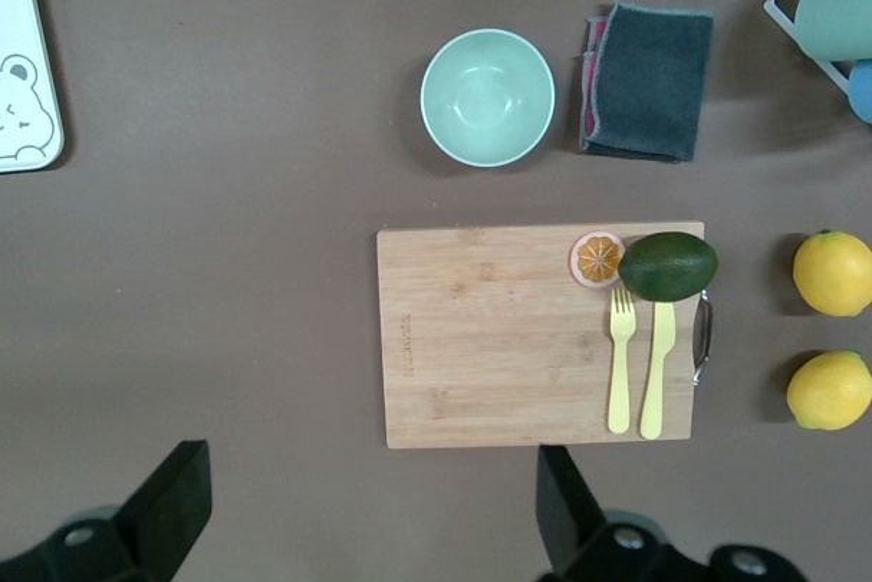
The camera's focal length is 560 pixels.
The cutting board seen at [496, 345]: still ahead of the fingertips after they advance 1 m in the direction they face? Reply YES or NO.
NO
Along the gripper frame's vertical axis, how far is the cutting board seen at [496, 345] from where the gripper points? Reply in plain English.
The up/down offset of the cutting board seen at [496, 345] from the tool axis, in the gripper's frame, is 8.3 cm down.
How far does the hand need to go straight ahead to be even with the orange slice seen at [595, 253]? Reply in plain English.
Projected onto the approach axis, the distance from the fingertips to the orange slice seen at [595, 253] comes to 39.5 cm.
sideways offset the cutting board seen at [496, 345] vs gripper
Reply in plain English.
The side-to-side move that centers the gripper on the cutting board seen at [496, 345] is 9.9 cm right.
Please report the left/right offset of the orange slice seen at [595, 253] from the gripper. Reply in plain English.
Centering the tool tip on the orange slice seen at [595, 253] calls for a sideways translation of 19.4 cm right.
